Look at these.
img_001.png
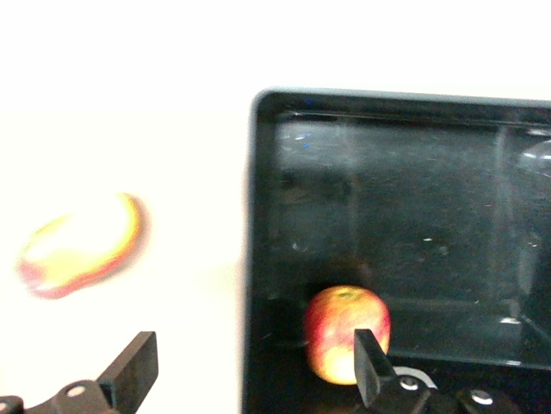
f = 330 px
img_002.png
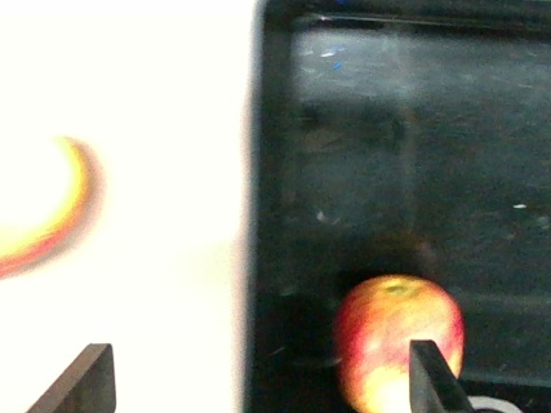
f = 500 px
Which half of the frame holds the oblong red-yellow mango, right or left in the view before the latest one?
Left.
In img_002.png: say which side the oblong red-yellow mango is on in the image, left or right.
Left.
